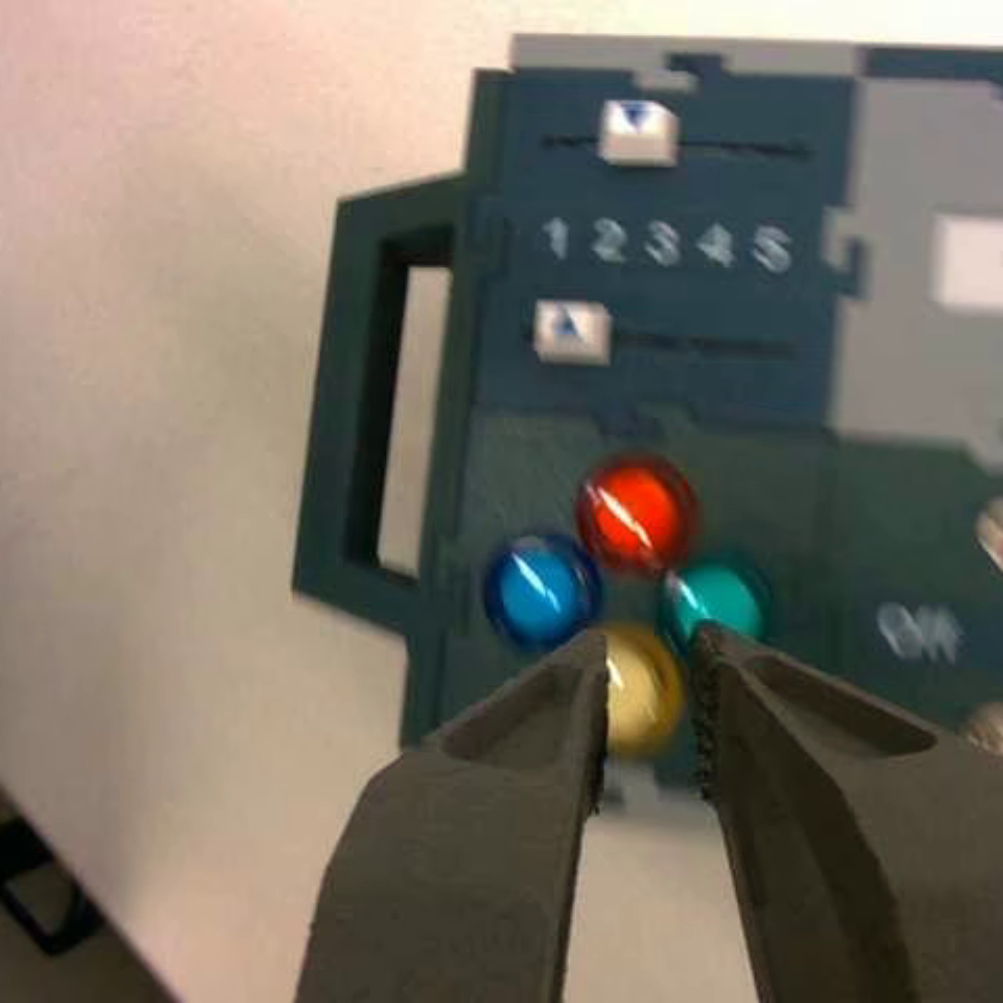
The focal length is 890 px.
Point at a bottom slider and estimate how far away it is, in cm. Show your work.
Pixel: (573, 331)
Edge pixels: (533, 330), (609, 334)
Size in the image = sqrt((609 - 533)^2 + (334 - 330)^2) = 76 px
Real size: about 2.0 cm
Distance = focal length * real size / size in the image = 890 * 2.0 / 76 = 23.4 cm
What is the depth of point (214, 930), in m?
0.340
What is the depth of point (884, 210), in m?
0.244
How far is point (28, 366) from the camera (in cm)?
36.9
